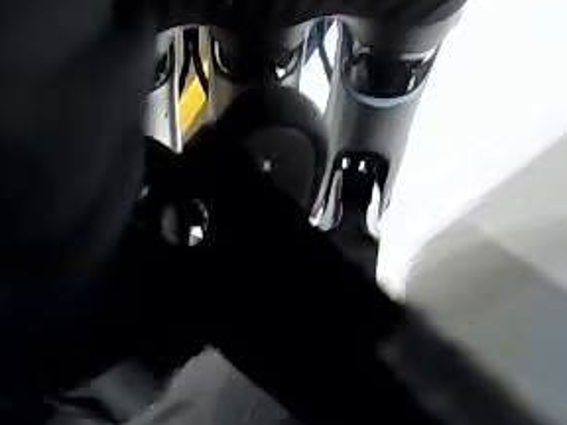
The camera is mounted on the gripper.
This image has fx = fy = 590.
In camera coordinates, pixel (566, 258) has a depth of 12.0 cm.
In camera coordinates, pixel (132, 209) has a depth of 7.4 cm.
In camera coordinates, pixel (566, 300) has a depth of 9.3 cm.
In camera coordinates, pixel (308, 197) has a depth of 10.3 cm.
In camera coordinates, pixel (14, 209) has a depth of 5.7 cm.
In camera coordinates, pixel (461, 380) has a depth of 7.9 cm.
